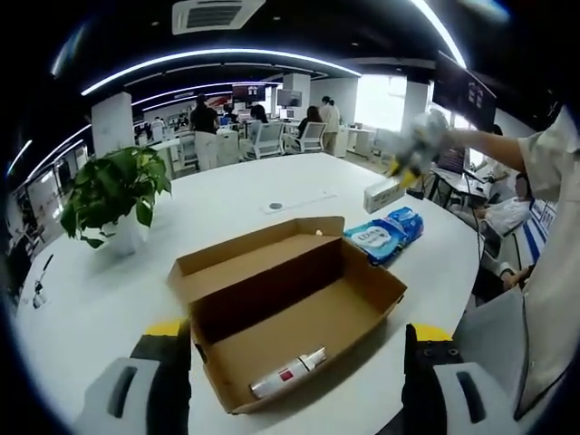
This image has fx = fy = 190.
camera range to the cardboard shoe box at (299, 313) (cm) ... 31
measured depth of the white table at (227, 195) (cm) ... 67
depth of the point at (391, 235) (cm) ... 44
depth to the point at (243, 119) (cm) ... 263
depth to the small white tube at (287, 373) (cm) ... 20
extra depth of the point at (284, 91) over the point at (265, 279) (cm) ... 246
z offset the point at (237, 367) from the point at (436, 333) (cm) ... 15
